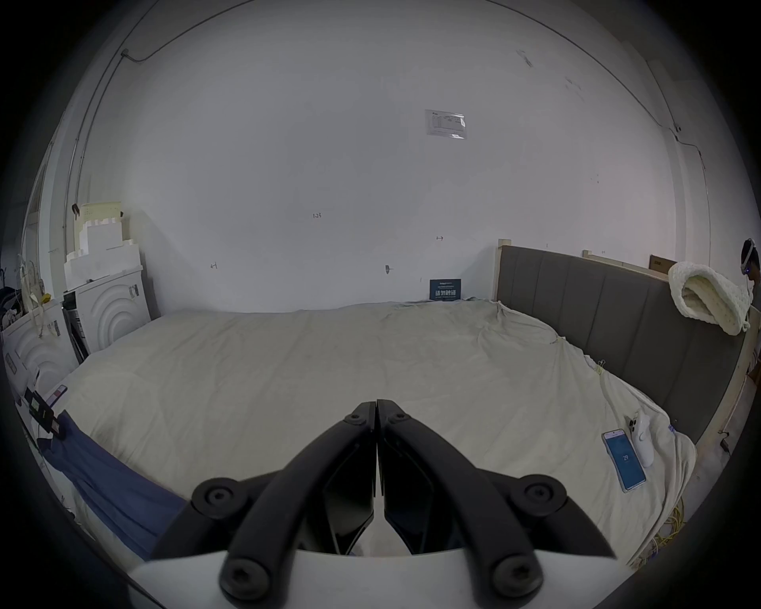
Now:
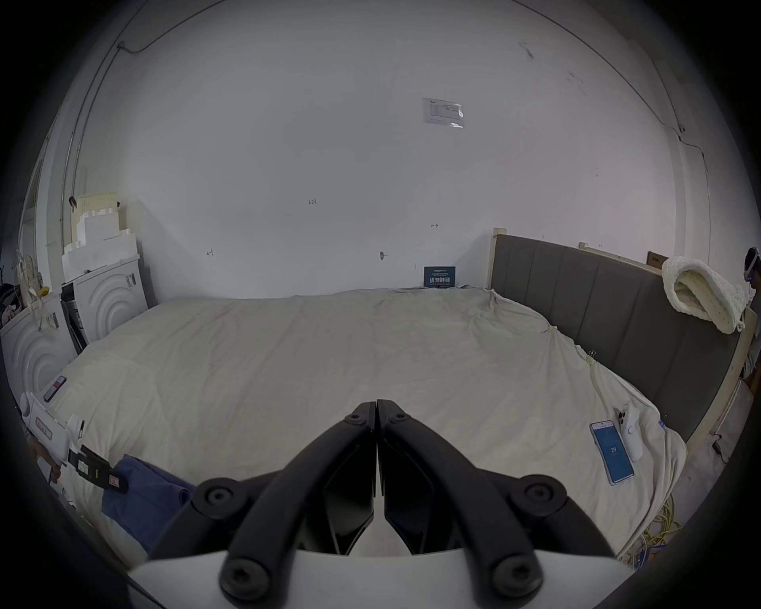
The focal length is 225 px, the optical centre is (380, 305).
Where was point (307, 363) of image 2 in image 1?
[315, 380]
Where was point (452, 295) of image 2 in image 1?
[459, 307]
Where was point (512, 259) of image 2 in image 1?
[517, 269]
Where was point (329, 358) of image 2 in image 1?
[338, 375]
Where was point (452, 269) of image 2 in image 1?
[458, 281]
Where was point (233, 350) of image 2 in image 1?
[238, 366]
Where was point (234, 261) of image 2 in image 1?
[238, 274]
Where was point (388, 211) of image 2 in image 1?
[393, 224]
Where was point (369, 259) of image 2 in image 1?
[374, 272]
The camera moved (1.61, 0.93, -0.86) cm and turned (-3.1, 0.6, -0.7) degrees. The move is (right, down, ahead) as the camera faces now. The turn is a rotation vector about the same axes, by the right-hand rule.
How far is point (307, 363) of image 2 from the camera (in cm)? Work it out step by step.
Match in image 1: (315, 380)
Lens distortion: small
Without the rotation = (315, 380) rotated by (3.1, -0.6, 0.7) degrees = (313, 366)
Disparity in x = 313 - 307 = 6 px, too small to triangulate
Depth by eye ~ 54.7 cm
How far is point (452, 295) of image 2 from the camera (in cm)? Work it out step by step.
Match in image 1: (459, 307)
Lens distortion: small
Without the rotation = (459, 307) rotated by (3.1, -0.6, 0.7) degrees = (456, 296)
Disparity in x = 456 - 452 = 4 px, too small to triangulate
Depth by eye ~ 100.8 cm
